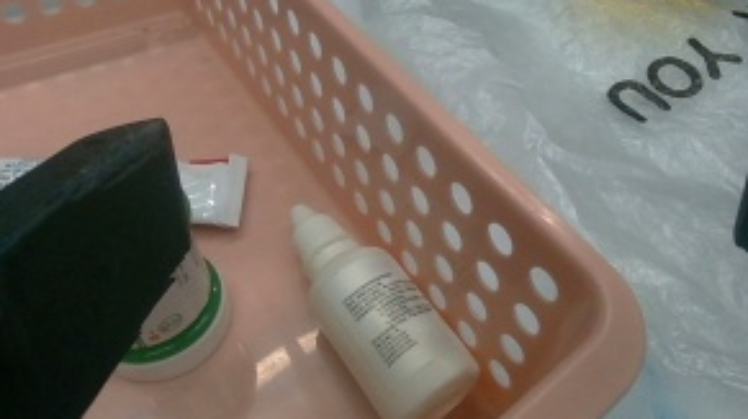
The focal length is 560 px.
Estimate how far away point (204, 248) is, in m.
0.202
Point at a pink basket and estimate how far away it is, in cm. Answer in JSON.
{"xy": [140, 16], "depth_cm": 28.1}
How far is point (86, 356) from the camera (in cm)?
6.3
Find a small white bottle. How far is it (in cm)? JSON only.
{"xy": [409, 361], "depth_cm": 15.1}
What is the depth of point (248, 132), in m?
0.242
